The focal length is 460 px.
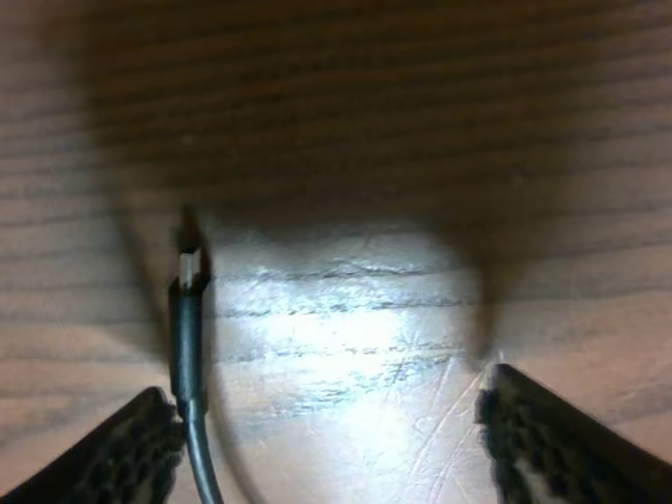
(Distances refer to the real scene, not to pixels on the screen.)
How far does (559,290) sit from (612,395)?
37mm

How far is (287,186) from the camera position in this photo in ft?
0.27

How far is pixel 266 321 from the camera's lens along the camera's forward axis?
0.318ft

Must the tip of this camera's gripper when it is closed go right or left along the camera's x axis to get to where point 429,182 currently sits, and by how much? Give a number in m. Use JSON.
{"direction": "right", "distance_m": 0.022}

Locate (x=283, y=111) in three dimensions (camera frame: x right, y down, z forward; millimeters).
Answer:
(-9, -24, 76)

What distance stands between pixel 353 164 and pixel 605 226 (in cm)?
5.1

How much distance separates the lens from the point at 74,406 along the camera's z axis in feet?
0.35

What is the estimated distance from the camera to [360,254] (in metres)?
0.09

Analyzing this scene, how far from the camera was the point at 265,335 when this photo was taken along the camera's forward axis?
9.9cm

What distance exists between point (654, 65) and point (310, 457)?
11.1 cm

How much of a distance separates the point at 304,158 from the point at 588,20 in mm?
50

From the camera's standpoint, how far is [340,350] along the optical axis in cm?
10.2

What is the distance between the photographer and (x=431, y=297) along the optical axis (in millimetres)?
96

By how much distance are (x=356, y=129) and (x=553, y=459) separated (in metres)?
0.06

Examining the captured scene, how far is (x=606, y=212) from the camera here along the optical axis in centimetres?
8.8

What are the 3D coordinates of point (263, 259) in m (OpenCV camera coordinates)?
(-0.014, 0.002, 0.089)

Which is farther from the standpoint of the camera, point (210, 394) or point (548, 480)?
point (210, 394)

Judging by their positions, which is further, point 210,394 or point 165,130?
point 210,394

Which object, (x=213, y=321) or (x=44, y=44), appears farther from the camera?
(x=213, y=321)

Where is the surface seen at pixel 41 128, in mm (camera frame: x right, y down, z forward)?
(-51, -21, 75)

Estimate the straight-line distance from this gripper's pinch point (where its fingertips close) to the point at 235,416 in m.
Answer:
0.03

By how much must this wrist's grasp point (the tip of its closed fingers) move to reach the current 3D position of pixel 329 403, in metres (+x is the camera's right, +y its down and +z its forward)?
(0.003, 0.002, 0.014)

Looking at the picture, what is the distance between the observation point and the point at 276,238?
0.287 ft

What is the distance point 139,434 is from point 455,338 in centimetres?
6.6

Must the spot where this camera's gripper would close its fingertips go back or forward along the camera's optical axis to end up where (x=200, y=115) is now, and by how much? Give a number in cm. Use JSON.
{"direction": "back", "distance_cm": 1.9}
